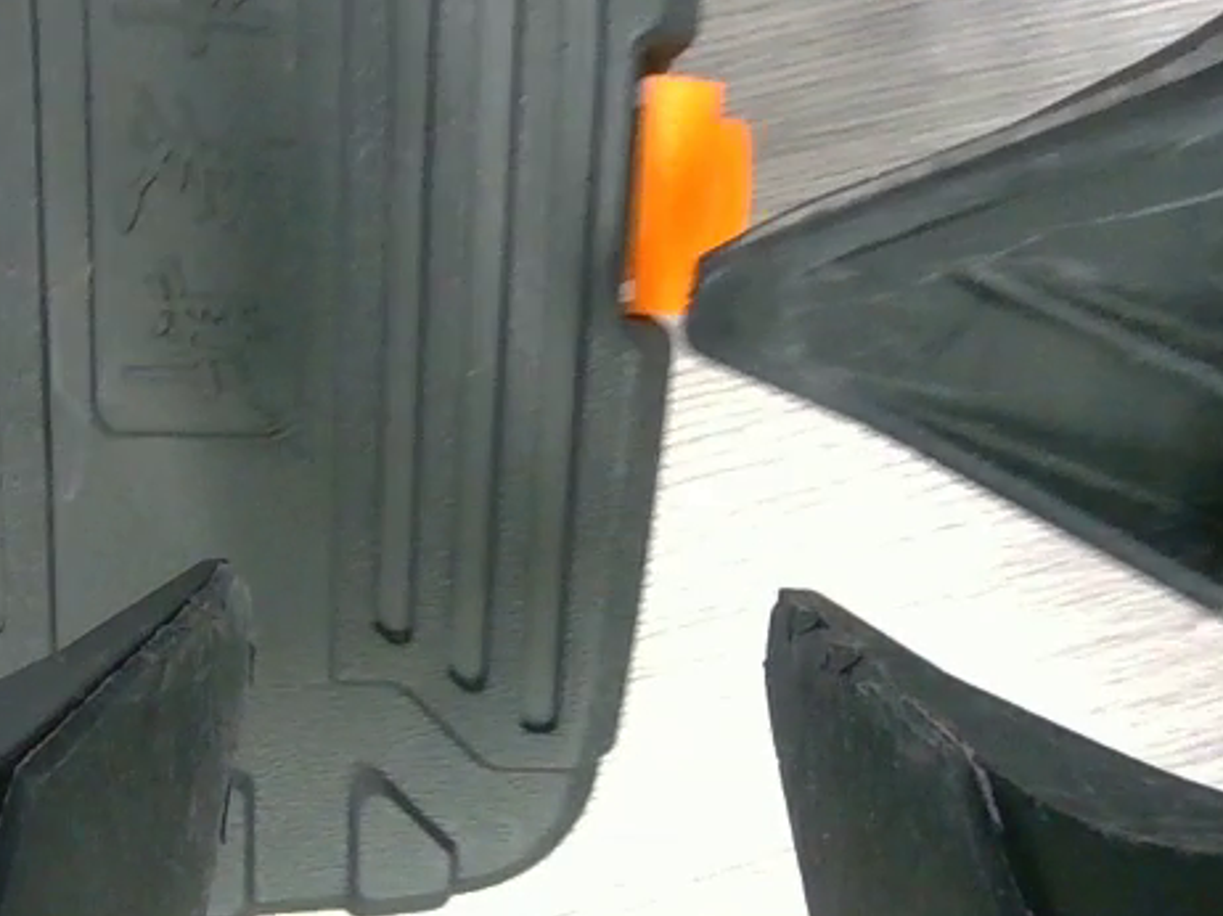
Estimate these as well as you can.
how big is the orange latch located at (697,146) lengthwise
[mm] Digits only. 35
Camera-to-orange latch located at (697,146) range? [mm] Digits only. 173
